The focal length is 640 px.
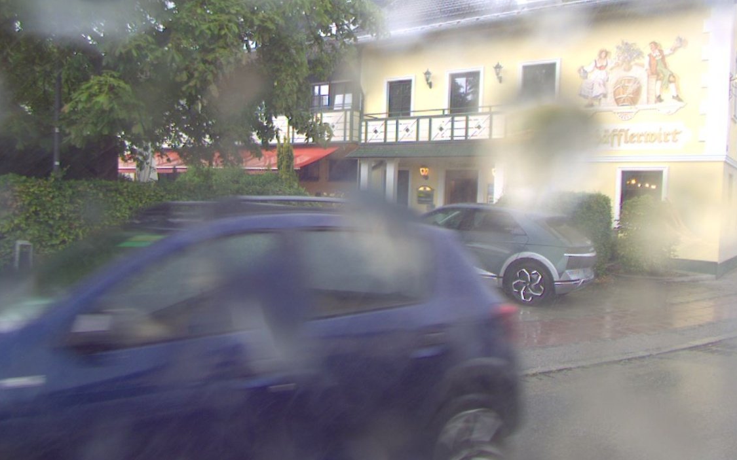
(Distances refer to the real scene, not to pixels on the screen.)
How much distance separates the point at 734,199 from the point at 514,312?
20091 millimetres

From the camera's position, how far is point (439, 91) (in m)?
20.7

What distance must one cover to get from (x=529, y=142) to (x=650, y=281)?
176 inches

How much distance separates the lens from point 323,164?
950 inches

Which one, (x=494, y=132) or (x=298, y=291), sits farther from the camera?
(x=494, y=132)

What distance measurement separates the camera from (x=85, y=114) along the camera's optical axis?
756cm

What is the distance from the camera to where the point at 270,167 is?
804 inches

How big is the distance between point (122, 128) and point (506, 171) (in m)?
13.3

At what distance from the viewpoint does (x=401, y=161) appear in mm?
21438

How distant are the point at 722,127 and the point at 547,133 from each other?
13.4ft

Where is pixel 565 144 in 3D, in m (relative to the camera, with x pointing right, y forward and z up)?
(5.41, 18.67, 2.29)

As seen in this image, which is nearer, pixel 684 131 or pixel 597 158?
pixel 684 131

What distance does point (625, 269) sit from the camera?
15.6 meters

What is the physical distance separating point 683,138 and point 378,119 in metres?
8.28

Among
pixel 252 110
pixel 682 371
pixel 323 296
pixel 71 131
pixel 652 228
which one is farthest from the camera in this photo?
pixel 682 371

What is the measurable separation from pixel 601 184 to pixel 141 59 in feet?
46.4

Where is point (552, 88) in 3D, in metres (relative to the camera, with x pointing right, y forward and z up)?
(5.13, 18.84, 3.84)

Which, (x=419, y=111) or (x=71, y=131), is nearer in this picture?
(x=71, y=131)

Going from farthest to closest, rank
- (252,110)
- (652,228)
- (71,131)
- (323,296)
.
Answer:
(652,228), (252,110), (71,131), (323,296)

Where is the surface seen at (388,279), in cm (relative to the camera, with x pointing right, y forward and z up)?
(9, 321, -23)

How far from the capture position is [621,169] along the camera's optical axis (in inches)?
711

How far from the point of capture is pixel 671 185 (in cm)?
1738

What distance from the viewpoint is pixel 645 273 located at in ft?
51.3
